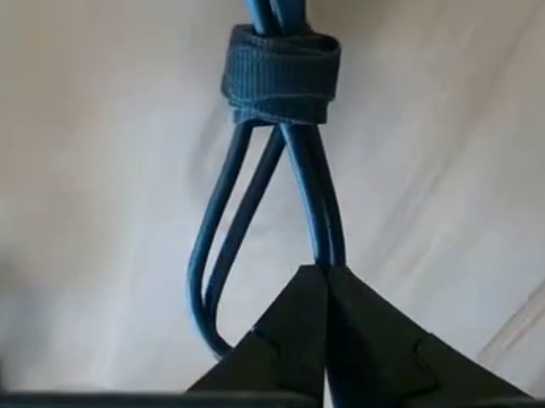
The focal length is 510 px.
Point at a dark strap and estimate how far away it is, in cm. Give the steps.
Position in the image: (281, 73)
Endpoints: (224, 71), (335, 84)
Size in pixels = √((335 − 224)² + (84 − 71)²) = 112 px
Actual size ≈ 2.2 cm
Depth = focal length × actual size / size in pixels = 510 × 2.2 / 112 = 10.0 cm
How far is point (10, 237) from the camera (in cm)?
13.6
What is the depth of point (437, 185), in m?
0.14
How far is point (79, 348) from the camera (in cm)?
16.5
